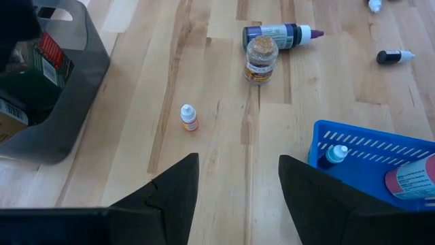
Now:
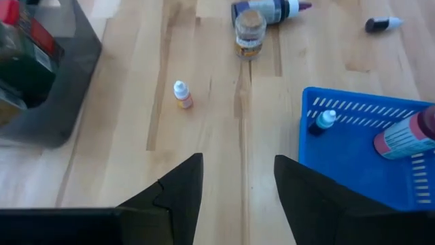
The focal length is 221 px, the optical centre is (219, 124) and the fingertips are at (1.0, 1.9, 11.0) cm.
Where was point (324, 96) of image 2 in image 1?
[335, 131]
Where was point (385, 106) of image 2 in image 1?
[398, 144]
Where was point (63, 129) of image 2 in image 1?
[63, 145]
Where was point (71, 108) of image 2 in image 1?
[74, 123]
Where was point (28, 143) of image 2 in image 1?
[26, 158]
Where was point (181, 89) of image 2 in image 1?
[188, 113]
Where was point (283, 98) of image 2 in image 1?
[291, 126]
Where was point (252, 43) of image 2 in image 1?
[263, 69]
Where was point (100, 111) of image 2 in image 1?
[103, 128]
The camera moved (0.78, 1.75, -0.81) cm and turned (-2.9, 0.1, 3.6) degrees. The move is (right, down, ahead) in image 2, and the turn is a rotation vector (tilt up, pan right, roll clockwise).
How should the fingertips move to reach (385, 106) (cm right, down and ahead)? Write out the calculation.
Match in image 1: (398, 144)
Lens distortion: small
Without the rotation = (398, 144) rotated by (2.9, -0.1, -3.6) degrees = (398, 122)
Shift in y = 122 − 106 = 16 px
Pixels from centre = 122 − 124 = -2 px
Depth = (focal length × move down − pixels from centre × move ahead) ÷ shift = (221 × 1.75 − (-2) × (-0.81)) ÷ 16 = (386.75 − 1.62) ÷ 16 = 385.13 ÷ 16 = 24.1 cm
Right of the camera ≈ 18.3 cm
Down from the camera ≈ -2.0 cm
From the fingertips = (right, down, depth) − fingertips = (18.3, -2.0, 24.1) − (1.0, 1.9, 11.0) = (17.3, -3.9, 13.1) cm
Would the fingertips close on that exact spot? no
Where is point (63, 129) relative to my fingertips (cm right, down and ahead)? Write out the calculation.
Match in image 1: (63, 145)
Lens distortion: small
Without the rotation = (63, 145) rotated by (2.9, -0.1, -3.6) degrees = (64, 144)
Shift in y = 144 − 129 = 15 px
Pixels from centre = 144 − 124 = 20 px
Depth = (focal length × move down − pixels from centre × move ahead) ÷ shift = (221 × 1.75 − 20 × (-0.81)) ÷ 15 = (386.75 − (-16.2)) ÷ 15 = 402.95 ÷ 15 = 26.9 cm
Right of the camera ≈ -19.2 cm
Down from the camera ≈ 0.6 cm
From the fingertips = (right, down, depth) − fingertips = (-19.2, 0.6, 26.9) − (1.0, 1.9, 11.0) = (-20.2, -1.3, 15.9) cm
Would the fingertips close on that exact spot? no
